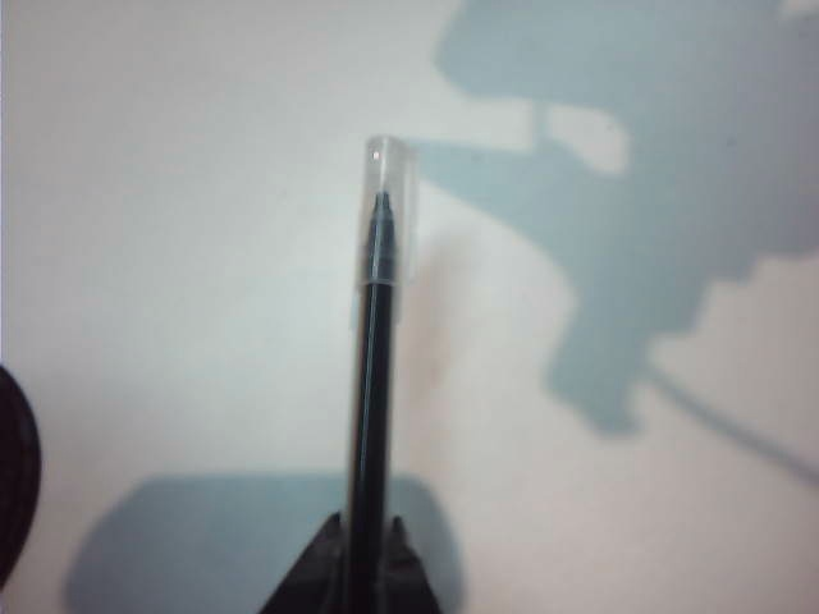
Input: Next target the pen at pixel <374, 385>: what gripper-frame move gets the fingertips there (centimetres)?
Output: right by 0.0 cm, up by 1.4 cm, forward by 2.4 cm
